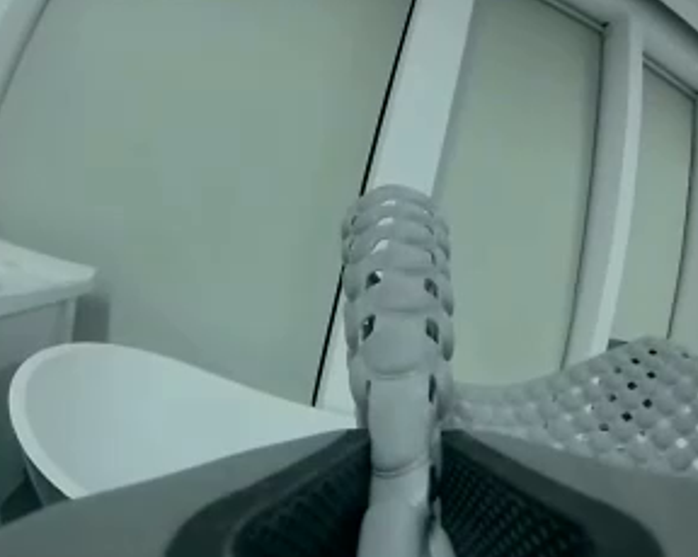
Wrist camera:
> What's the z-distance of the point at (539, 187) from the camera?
1.36 meters, roughly.
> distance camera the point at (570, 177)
I'd say 1.38 meters.
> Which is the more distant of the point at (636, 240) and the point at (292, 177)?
Looks like the point at (636, 240).
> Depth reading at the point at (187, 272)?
1.23 meters.
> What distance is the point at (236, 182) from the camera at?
That's 1.23 meters.
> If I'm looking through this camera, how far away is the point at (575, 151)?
Approximately 1.37 meters.
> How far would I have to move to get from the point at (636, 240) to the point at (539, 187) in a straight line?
~0.66 meters
